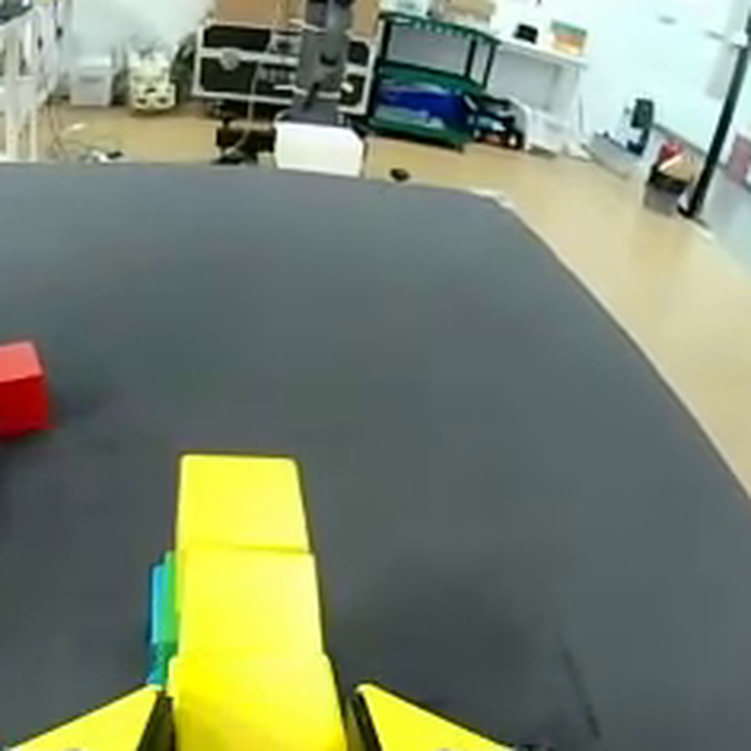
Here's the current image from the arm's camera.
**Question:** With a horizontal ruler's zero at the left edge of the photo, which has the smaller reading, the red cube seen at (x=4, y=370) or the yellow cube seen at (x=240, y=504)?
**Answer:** the red cube

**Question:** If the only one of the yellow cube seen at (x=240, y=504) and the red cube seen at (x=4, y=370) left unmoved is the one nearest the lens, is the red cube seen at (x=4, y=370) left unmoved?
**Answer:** no

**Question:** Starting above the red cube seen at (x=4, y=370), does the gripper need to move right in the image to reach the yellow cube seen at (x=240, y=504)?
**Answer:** yes

